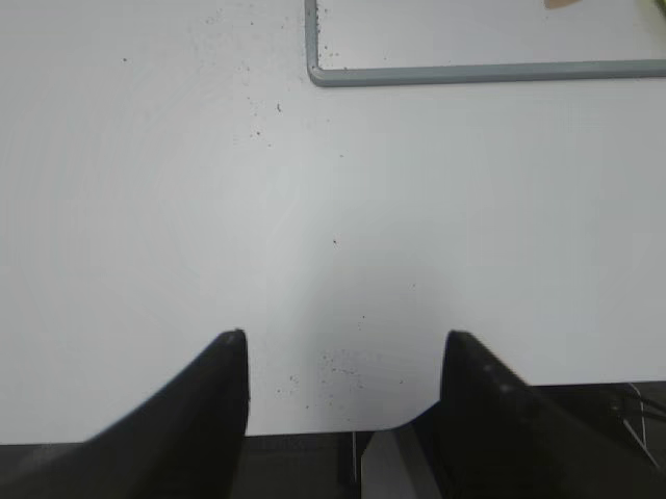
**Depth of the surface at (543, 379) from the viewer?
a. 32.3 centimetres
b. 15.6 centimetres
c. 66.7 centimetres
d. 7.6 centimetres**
a.

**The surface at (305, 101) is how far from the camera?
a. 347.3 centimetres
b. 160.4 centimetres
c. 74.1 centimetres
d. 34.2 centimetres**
d.

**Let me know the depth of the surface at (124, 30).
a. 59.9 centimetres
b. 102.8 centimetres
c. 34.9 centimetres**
c.

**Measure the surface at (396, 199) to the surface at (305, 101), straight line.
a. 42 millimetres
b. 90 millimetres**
b.

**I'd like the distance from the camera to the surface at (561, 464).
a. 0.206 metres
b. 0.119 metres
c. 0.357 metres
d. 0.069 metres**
d.

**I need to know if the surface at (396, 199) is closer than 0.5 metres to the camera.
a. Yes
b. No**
a.

